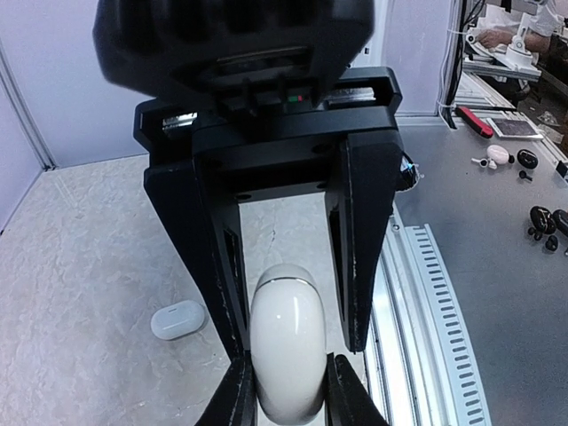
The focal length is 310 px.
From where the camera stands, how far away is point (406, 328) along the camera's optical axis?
32.2 centimetres

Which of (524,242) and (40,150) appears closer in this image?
(524,242)

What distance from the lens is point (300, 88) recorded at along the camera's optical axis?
63 millimetres

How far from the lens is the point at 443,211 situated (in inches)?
17.38

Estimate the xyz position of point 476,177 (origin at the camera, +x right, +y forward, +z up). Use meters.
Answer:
(0.344, 0.491, 0.066)

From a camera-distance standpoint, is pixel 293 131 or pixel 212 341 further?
pixel 212 341

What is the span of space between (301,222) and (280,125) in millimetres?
358

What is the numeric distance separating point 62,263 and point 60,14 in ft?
1.66

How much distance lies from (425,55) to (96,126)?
2.516 feet

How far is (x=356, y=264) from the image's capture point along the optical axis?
0.319ft

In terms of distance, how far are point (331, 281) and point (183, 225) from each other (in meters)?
0.30

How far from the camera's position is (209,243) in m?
0.10

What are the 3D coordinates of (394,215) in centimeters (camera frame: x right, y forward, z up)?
(16.1, 44.4, -0.2)

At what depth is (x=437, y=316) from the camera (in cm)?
32.8

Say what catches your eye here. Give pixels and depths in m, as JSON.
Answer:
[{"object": "charging case", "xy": [286, 355], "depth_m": 0.076}, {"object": "slotted metal rail", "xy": [426, 337], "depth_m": 0.312}, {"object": "grey bench", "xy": [479, 248], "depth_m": 0.386}]

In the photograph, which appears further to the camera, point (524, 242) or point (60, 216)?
point (60, 216)

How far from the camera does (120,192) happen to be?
1.774 ft

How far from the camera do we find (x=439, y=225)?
1.390 feet
